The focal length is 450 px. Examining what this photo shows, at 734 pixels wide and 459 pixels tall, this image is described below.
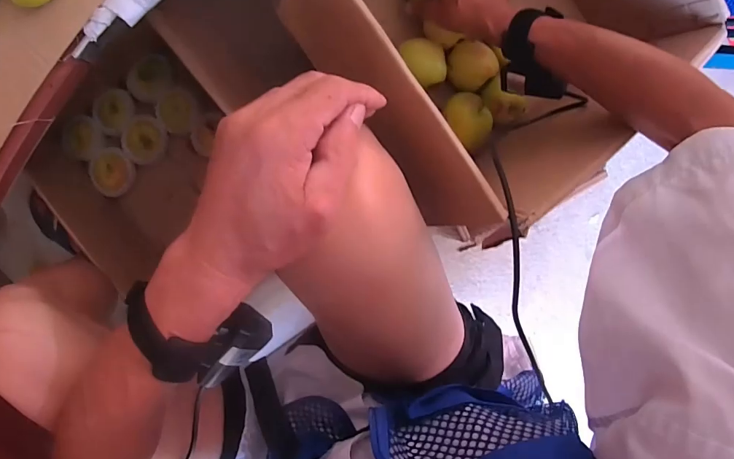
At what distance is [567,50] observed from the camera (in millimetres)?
338

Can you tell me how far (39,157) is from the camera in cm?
61.3

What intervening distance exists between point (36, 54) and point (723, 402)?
52.5 cm

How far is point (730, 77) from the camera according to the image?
1017 millimetres

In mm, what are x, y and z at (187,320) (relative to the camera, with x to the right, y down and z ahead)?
(-105, 56, 247)

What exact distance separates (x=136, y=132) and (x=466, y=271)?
64.8 centimetres

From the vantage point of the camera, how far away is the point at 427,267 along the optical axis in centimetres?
32.0

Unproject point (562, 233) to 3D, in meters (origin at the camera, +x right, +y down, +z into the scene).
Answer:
(0.411, 0.014, 0.878)

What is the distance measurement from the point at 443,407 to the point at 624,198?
0.672 ft

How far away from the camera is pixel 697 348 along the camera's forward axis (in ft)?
0.51

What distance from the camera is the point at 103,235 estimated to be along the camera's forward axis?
0.67 m

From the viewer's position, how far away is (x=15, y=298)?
28.7 centimetres

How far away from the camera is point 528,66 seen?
0.40 metres

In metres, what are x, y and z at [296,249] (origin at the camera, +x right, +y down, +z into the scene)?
(-0.038, 0.011, 0.244)

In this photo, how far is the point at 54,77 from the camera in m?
0.32
